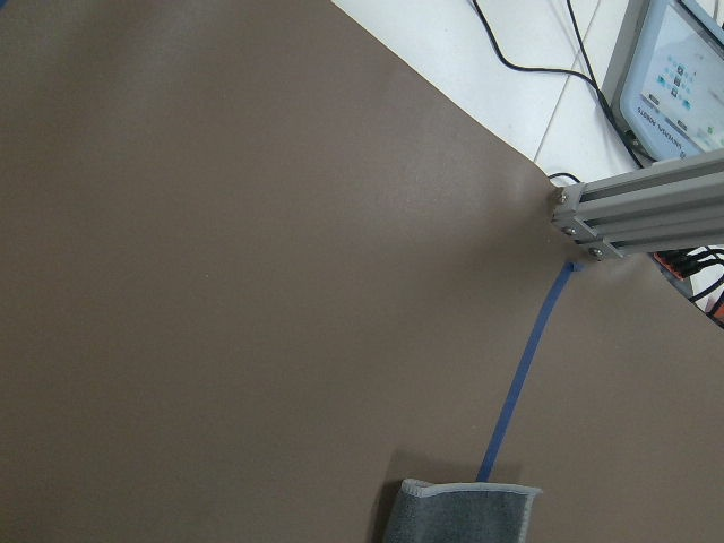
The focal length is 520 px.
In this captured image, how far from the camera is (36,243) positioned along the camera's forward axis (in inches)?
10.51

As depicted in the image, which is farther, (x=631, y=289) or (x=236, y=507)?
(x=631, y=289)

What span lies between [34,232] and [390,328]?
213 mm

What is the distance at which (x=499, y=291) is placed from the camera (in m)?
0.393

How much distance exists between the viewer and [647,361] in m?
0.459

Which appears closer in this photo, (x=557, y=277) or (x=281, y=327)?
(x=281, y=327)

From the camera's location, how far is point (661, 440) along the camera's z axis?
1.512ft

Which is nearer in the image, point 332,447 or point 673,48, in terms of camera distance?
point 332,447

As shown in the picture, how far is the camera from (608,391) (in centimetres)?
43.6

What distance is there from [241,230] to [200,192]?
0.031 meters

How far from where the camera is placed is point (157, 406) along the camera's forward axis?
0.942 feet

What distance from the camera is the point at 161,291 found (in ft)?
0.956

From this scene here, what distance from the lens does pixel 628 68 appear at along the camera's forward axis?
0.601m

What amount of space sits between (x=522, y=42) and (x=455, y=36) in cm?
8.7

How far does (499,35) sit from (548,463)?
0.421 meters

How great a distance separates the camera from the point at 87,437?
10.69 inches

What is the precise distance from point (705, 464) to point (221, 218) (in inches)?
19.15

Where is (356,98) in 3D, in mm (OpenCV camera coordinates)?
(-3, -117, 351)

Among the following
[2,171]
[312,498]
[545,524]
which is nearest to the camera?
[2,171]

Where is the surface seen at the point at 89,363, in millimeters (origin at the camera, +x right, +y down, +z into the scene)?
(-142, 47, 274)

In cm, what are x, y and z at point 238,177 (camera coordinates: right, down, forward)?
(-7.4, -5.8, 31.4)

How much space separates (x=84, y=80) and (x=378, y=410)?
25.9 cm

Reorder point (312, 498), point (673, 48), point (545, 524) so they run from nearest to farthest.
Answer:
point (312, 498) < point (545, 524) < point (673, 48)
